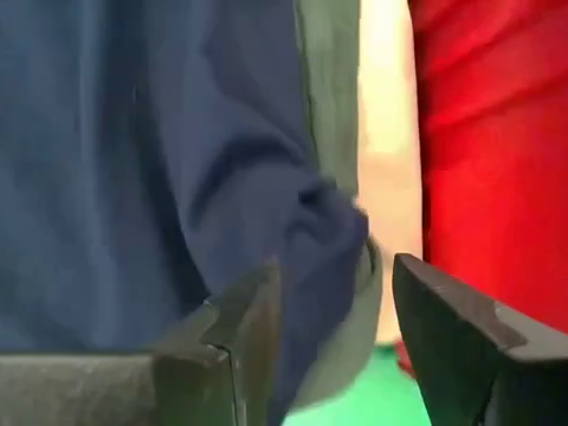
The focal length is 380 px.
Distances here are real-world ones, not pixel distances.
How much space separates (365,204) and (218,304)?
0.138 m

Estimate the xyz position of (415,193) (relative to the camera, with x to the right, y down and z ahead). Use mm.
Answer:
(74, -11, 212)

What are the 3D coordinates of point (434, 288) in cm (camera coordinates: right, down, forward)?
(3.2, 1.6, 8.0)

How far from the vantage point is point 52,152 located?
145 millimetres

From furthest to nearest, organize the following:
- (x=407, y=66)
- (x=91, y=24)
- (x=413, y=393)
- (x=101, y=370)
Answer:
(x=413, y=393), (x=407, y=66), (x=91, y=24), (x=101, y=370)

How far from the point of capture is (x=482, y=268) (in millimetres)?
180

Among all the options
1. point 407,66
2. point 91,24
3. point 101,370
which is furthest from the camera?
point 407,66

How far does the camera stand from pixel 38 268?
0.146 m

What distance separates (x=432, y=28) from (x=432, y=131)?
2.32 inches

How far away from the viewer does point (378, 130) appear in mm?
201

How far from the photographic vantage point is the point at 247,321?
0.067 m

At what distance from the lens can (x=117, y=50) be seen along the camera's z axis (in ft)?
0.468

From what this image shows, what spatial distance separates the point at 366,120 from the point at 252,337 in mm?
155

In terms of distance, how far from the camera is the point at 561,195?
5.68 inches

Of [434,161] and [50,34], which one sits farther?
[434,161]

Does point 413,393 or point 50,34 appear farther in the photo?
point 413,393

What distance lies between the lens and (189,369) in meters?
0.041

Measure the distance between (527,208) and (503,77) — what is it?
0.195ft

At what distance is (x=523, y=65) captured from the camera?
0.157 metres

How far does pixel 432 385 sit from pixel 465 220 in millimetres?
127

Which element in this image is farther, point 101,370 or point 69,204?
point 69,204

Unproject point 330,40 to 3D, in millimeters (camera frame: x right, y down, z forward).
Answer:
(22, -80, 178)
